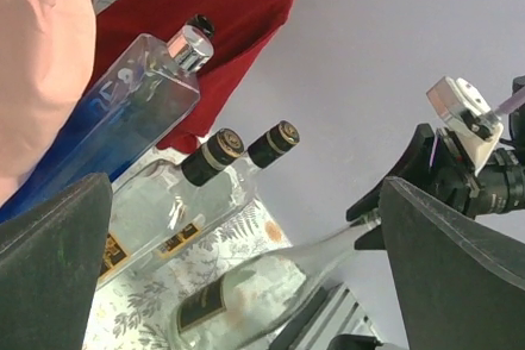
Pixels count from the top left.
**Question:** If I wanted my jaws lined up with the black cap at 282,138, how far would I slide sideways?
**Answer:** right 3.0 cm

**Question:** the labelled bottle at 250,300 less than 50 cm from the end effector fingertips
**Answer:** yes

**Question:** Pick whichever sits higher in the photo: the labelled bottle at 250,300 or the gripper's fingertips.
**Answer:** the gripper's fingertips

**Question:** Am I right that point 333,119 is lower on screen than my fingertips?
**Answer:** no

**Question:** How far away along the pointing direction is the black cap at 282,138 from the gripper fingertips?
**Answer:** 23.8 cm

